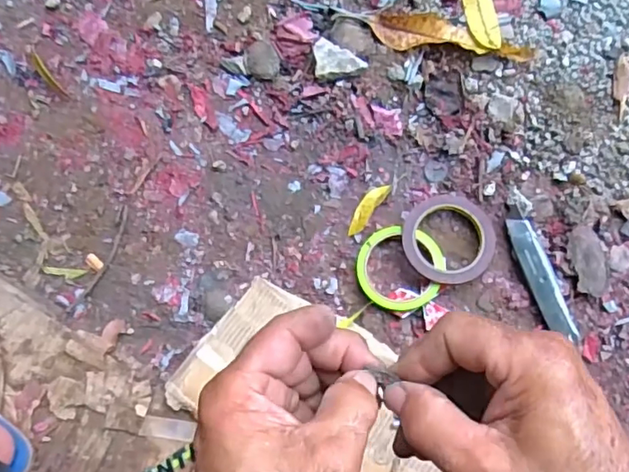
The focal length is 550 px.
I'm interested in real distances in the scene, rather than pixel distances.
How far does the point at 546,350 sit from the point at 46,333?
60.0cm

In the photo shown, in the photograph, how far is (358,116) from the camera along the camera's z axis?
67.0cm

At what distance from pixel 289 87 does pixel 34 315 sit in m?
0.405

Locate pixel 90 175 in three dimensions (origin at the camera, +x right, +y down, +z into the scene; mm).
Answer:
(-274, -74, 691)

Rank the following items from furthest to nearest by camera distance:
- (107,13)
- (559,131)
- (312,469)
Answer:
(107,13) → (559,131) → (312,469)

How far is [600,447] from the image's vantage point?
7.99 inches

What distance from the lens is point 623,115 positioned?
2.155ft

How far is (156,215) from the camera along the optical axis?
0.677 m

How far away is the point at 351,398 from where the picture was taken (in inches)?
9.11

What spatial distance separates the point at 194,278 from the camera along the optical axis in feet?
2.153

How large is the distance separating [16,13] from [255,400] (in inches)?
28.54

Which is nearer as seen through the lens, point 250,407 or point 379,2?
point 250,407

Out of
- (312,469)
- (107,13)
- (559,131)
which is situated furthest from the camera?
(107,13)

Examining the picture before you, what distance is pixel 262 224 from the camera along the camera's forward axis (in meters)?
0.665

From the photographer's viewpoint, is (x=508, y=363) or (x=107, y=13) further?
(x=107, y=13)

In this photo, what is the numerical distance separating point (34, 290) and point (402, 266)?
1.417 feet

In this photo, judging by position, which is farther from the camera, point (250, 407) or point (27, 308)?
point (27, 308)

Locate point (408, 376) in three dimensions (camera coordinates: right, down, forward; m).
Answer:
(0.042, 0.063, 0.248)

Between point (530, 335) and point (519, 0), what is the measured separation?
60.5 cm

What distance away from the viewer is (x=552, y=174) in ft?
2.123

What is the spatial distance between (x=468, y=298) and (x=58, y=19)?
62.8 centimetres

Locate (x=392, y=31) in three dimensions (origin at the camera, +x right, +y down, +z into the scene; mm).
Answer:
(98, -256, 689)

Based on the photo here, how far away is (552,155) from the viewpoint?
25.58 inches
